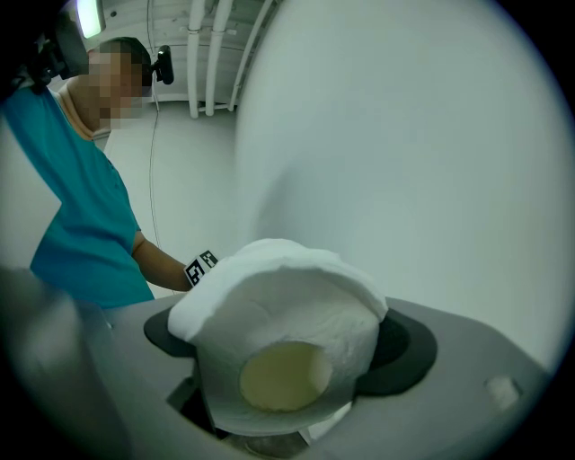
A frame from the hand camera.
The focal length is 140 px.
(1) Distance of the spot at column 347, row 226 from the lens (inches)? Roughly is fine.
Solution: About 7 in.
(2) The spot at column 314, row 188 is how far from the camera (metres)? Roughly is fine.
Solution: About 0.23 m.
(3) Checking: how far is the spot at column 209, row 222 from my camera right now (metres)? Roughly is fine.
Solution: About 1.16 m.
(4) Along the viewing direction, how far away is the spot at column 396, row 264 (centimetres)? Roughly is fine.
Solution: About 12 cm.
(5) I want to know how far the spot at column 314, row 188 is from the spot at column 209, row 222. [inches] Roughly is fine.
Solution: About 47 in.
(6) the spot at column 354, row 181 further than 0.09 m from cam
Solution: Yes.
